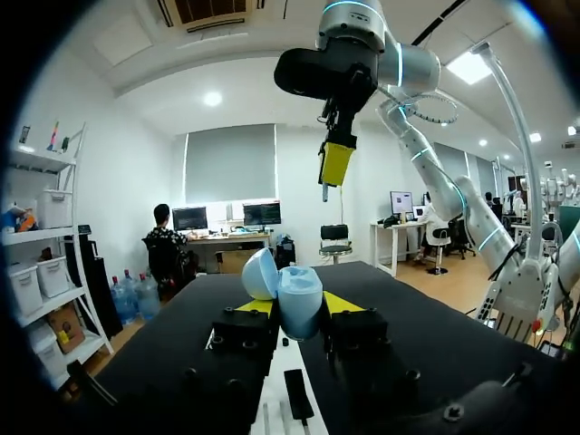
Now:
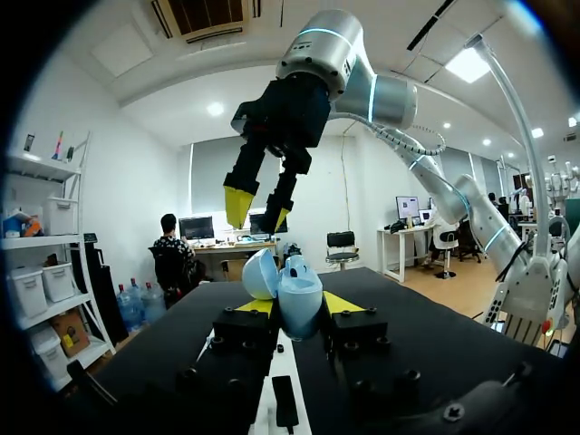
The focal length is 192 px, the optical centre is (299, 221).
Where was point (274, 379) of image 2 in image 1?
[286, 372]
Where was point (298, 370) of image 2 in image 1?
[304, 362]
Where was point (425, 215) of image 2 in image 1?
[418, 211]
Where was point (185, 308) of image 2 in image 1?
[182, 305]
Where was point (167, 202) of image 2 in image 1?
[160, 192]
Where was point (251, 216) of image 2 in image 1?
[245, 207]
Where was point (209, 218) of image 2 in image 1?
[203, 209]
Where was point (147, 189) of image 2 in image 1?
[141, 179]
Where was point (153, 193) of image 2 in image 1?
[147, 183]
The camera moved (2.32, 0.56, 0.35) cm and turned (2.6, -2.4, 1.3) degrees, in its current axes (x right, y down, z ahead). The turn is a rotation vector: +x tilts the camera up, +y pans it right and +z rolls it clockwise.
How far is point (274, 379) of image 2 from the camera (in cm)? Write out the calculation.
Match in image 1: (286, 372)
Lens distortion: too large to triangulate
Depth by eye ≈ 15.3 cm
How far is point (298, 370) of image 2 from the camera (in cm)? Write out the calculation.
Match in image 1: (304, 362)
Lens distortion: too large to triangulate
Depth by eye ≈ 21.3 cm
